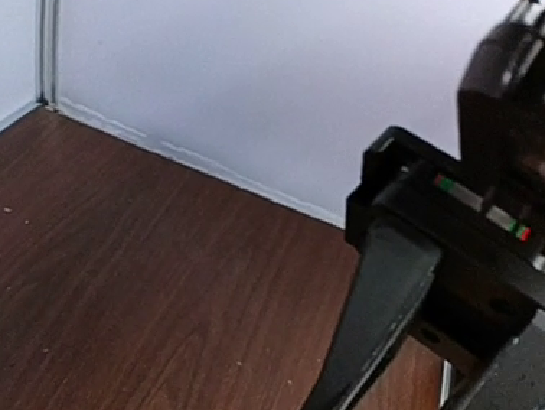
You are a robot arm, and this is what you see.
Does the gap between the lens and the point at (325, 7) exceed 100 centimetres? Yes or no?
No
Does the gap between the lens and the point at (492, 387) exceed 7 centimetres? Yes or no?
Yes
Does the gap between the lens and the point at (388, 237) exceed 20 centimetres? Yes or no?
No
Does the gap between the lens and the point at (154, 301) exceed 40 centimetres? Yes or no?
Yes
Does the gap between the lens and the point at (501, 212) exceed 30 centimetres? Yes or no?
No
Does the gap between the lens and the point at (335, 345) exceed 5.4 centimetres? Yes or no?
Yes
